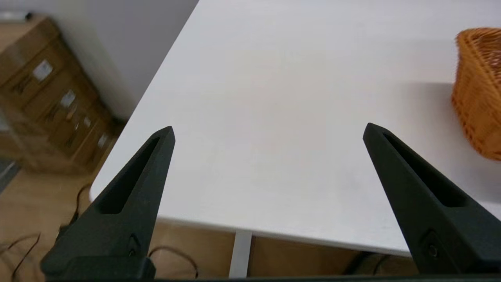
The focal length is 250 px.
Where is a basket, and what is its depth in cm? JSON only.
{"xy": [479, 90], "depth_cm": 30.4}
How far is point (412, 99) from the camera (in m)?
0.399
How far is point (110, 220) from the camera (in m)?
0.070
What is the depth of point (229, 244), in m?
0.912
